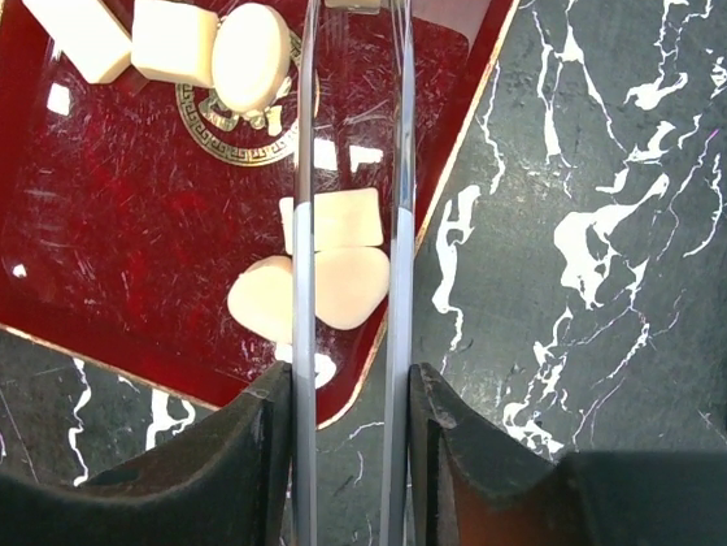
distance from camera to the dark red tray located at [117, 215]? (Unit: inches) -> 8.9 inches
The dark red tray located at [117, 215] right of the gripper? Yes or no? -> no
